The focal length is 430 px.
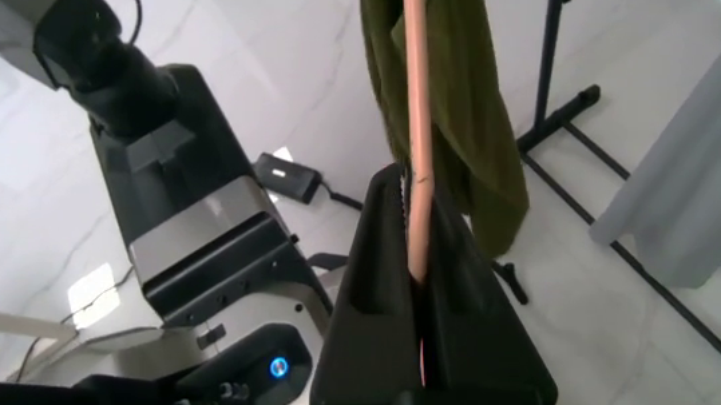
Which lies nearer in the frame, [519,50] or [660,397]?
[660,397]

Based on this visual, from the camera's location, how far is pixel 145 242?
43.2 cm

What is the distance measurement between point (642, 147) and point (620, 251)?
0.923ft

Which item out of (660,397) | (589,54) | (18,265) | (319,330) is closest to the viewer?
(319,330)

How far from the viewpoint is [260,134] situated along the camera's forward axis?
1.401 metres

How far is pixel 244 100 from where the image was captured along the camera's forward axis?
148.0 cm

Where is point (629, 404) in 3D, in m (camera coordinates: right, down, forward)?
(0.546, 0.410, 0.868)

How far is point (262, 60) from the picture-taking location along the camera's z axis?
154.0cm

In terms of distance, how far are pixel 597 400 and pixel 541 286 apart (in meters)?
0.252

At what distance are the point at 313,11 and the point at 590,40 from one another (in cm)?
94.3

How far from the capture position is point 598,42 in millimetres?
1196

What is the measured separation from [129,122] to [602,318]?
977 mm

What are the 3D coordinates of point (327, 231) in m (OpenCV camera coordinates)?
(-0.091, 0.081, 1.196)

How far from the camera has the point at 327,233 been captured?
1.196m

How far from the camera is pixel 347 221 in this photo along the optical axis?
1195 mm

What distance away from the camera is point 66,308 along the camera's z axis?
131.1 centimetres

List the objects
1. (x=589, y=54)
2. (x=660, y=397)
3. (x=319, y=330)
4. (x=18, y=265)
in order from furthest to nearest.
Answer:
(x=18, y=265) > (x=589, y=54) > (x=660, y=397) > (x=319, y=330)

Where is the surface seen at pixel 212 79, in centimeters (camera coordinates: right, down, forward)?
(-53.8, -44.7, 156.6)

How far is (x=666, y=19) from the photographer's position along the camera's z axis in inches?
45.75

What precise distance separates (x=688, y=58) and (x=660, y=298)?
2.139 feet

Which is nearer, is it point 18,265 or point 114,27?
point 114,27

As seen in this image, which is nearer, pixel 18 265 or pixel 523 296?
pixel 523 296

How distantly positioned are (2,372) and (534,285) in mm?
1548
